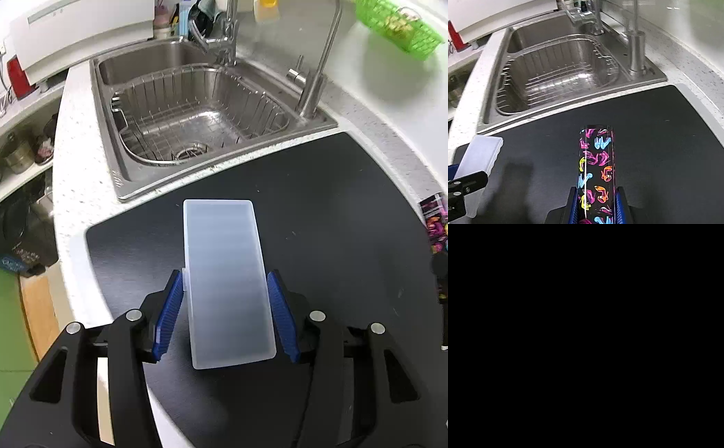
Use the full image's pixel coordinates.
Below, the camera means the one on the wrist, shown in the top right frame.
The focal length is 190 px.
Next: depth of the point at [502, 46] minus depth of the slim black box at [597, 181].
The point at [502, 46] sits 22.5 inches further back.

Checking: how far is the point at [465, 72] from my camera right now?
The depth is 49.4 inches.

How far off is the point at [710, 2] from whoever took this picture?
I'd estimate 9.5 inches.

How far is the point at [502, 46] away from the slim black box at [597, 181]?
28.7 inches or so.

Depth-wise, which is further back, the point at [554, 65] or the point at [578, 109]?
the point at [554, 65]

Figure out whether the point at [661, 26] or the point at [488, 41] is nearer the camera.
Looks like the point at [661, 26].

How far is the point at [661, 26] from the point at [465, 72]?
It comes to 54.2 inches.

